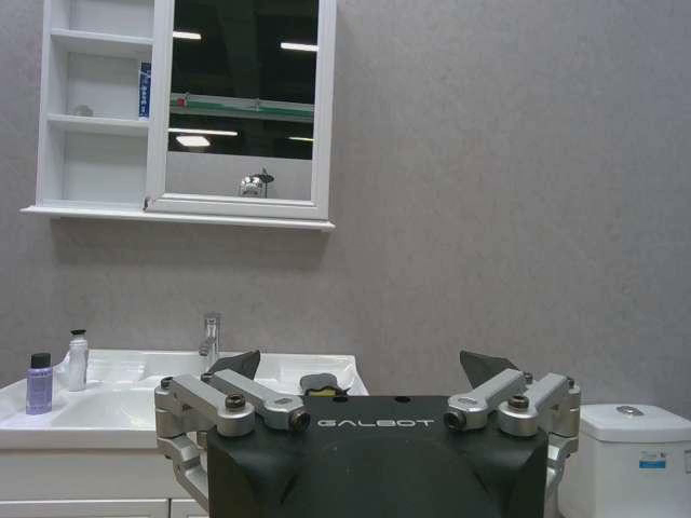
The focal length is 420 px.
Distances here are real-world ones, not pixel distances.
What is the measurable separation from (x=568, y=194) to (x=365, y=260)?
2.277ft

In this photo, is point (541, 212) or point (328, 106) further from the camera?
point (541, 212)

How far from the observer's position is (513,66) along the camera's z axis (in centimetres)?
132.9

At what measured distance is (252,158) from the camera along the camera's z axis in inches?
45.69

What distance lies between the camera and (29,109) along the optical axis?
1.17 m

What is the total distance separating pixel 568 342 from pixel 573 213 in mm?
417

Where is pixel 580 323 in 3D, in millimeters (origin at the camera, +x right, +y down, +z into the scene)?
(771, 198, 1353)

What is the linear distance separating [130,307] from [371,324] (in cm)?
70.3

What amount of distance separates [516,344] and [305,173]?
33.17 inches

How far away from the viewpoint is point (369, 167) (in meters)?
1.28

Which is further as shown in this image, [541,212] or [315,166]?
[541,212]

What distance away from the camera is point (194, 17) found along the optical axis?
1.12 metres

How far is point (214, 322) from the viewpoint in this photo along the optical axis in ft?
3.73

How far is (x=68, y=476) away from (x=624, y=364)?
1.54m

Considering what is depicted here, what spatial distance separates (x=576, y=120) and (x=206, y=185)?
116.9 cm

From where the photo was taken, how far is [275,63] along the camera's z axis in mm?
1153

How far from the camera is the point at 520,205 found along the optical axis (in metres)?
1.33

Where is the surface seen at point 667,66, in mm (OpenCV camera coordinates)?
(1080, -648, 1389)

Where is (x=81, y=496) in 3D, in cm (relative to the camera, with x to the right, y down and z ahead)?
(-46.6, 42.3, 75.3)

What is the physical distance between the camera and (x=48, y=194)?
1.11 metres

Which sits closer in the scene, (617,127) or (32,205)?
(32,205)
